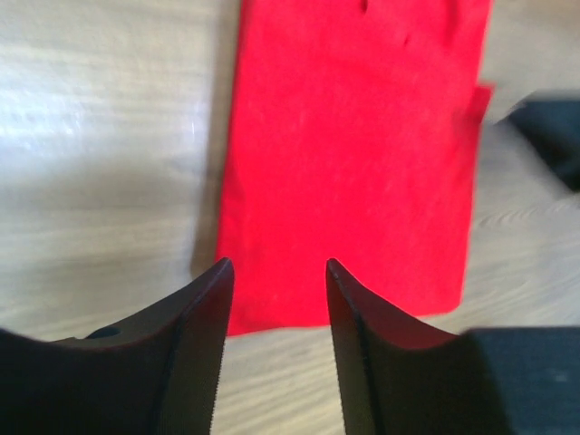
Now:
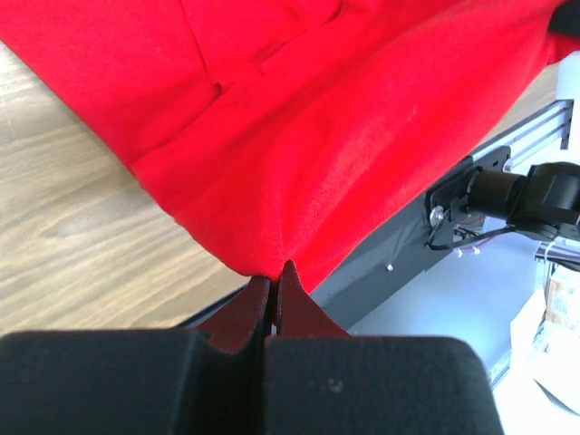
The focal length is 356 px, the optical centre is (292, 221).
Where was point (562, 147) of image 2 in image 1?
out of view
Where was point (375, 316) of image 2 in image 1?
out of view
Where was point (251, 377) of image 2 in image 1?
on the gripper
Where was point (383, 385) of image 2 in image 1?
on the gripper
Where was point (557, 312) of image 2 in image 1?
out of view
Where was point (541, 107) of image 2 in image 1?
out of view
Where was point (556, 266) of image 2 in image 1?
out of view
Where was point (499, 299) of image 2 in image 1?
out of view
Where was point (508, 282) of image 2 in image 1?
out of view
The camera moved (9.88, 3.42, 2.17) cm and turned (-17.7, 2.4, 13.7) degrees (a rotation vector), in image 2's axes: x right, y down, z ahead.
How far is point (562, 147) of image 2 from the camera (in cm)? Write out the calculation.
Match in image 1: out of view, so can't triangulate
Depth by eye: about 66.3 cm
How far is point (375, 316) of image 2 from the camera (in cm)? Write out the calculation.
Match in image 1: out of view, so can't triangulate
Depth by eye: about 45.3 cm
